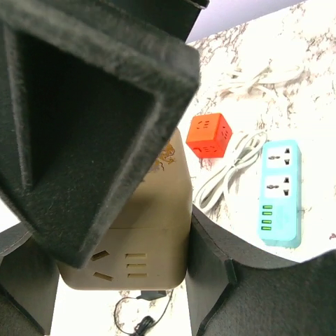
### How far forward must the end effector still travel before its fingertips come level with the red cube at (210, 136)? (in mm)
Approximately 269 mm.

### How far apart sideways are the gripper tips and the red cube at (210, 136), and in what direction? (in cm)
Approximately 13.7 cm right.

